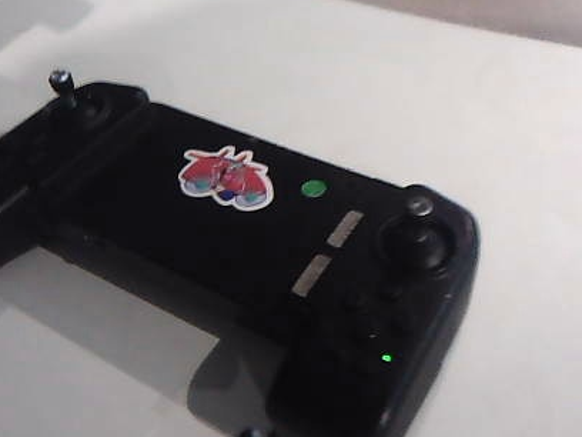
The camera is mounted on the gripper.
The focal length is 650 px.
<question>am i right that the point at (17, 129) is further from camera than the point at (499, 363)</question>
<answer>Yes</answer>
<question>What's the z-distance of the point at (47, 402) from the camera? Give it in cm. Round it.</question>
<answer>25</answer>
<question>Relative to the point at (415, 254), how far back does the point at (173, 310) sit? Give it in cm. Round it.</question>
<answer>4</answer>
